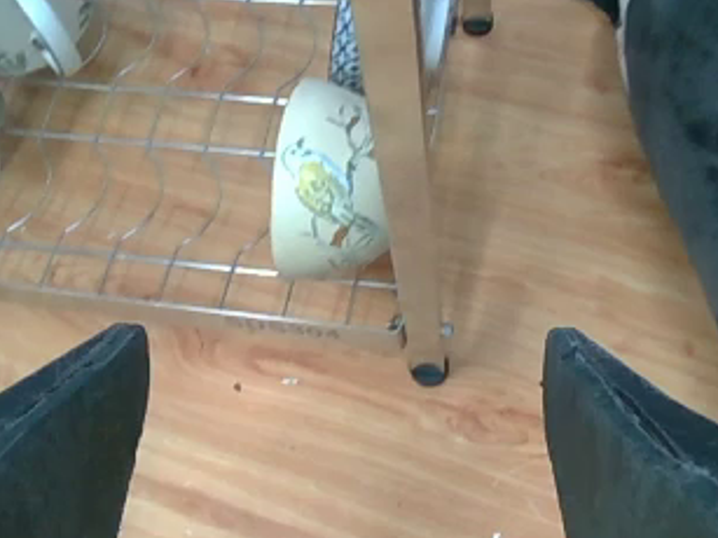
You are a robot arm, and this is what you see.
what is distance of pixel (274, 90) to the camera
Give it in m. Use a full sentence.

The estimated depth of pixel (274, 90) from the camera is 0.652m.

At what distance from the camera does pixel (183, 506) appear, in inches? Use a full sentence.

Seen from the camera, pixel (183, 506) lies at a depth of 21.0in.

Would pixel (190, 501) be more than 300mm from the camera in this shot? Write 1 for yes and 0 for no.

1

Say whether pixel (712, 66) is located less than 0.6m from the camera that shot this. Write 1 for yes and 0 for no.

1

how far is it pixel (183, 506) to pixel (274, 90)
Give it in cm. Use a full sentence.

The actual distance between pixel (183, 506) and pixel (274, 90) is close to 29.4cm.

